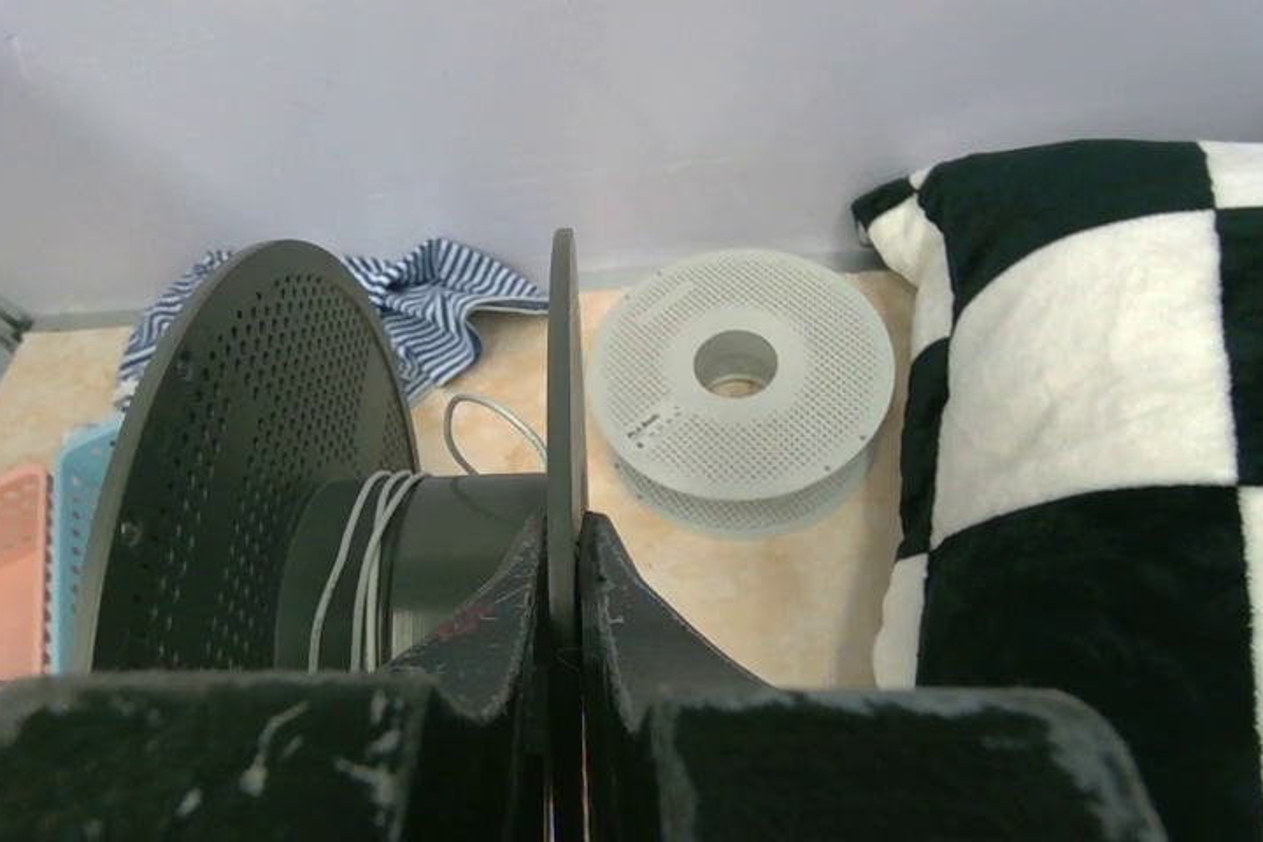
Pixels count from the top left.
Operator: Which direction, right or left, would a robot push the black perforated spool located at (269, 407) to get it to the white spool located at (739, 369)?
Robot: Right.
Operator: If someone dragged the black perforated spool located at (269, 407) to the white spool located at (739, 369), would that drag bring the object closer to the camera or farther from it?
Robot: Farther.
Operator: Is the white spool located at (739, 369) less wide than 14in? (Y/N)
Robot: Y.
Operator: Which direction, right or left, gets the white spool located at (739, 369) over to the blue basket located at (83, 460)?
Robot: Left.
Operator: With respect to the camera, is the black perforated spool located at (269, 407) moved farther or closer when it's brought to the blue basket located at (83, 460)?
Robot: Farther.
